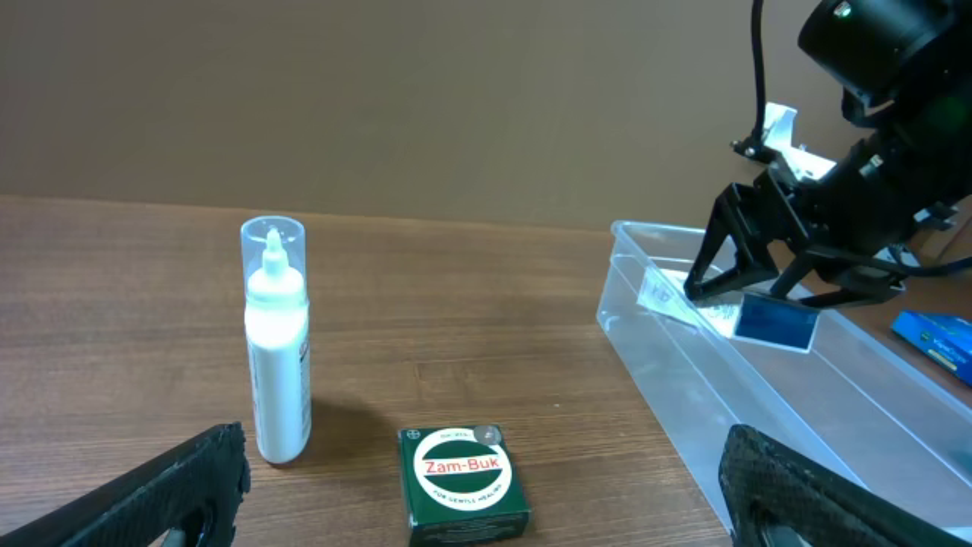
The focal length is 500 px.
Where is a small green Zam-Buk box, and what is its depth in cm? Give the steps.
Position in the image: (467, 508)
Edges: (404, 490), (517, 477)
Span in pixels = sqrt((517 - 404)^2 + (490 - 477)^2) = 114 px
True span ≈ 6.3 cm
Depth = focal length * true span / span in pixels = 500 * 6.3 / 114 = 27.6 cm
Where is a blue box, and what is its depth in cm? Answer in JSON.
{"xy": [936, 333], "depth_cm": 54.0}
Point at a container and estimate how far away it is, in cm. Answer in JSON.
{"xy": [839, 400], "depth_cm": 35.7}
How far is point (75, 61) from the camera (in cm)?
45.3
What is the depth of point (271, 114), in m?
0.518
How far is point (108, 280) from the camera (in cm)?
40.7
